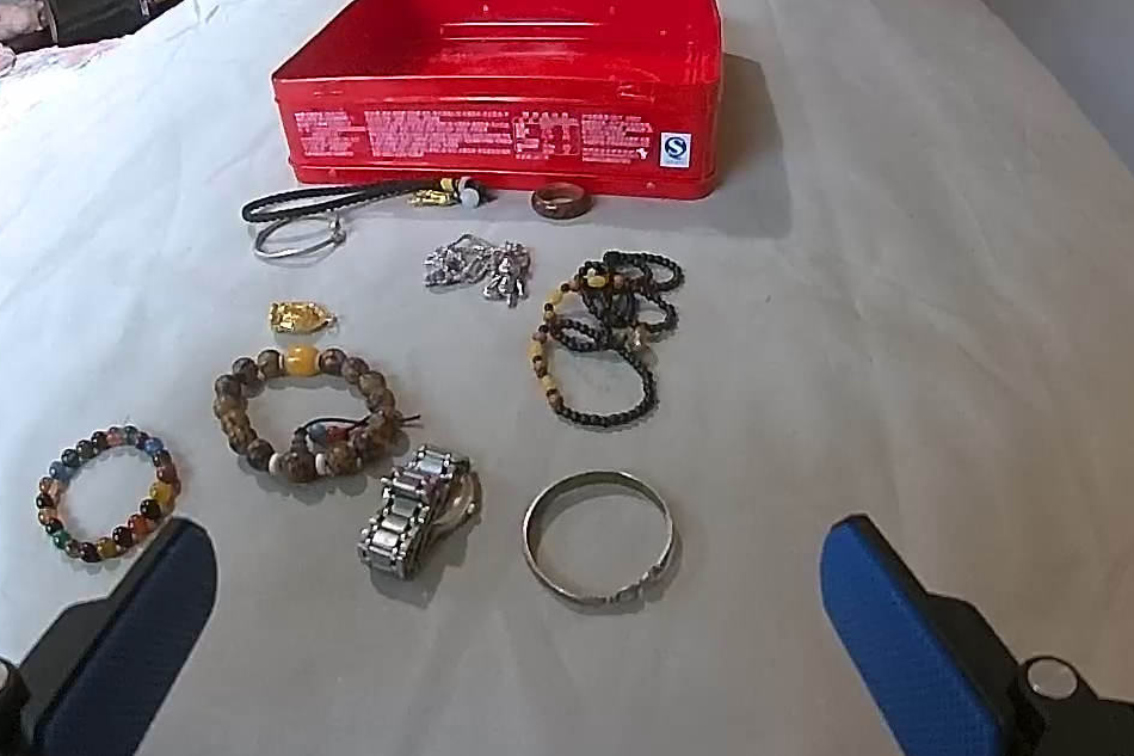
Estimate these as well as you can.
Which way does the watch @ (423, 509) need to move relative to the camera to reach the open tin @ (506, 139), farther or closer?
Farther

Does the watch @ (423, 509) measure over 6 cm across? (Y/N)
N

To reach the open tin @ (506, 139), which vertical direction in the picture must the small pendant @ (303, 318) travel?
Up

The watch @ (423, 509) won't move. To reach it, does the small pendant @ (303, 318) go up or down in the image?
Down

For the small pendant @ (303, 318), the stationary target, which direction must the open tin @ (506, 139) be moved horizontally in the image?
Left

